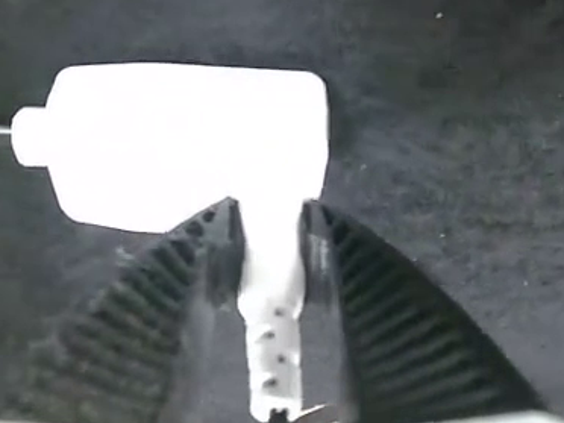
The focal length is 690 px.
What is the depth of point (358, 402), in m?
0.08
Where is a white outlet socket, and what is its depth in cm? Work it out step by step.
Position in the image: (184, 141)
Endpoints: (14, 150), (324, 170)
Apparent size = √((324 - 14)² + (170 - 150)²) = 311 px
True size ≈ 6.2 cm
Depth = focal length · true size / apparent size = 690 · 6.2 / 311 = 13.8 cm
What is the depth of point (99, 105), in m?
0.13
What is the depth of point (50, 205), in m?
0.16
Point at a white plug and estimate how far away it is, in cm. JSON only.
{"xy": [270, 307], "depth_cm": 12.1}
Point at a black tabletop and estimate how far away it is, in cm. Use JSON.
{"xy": [555, 3], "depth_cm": 12.0}
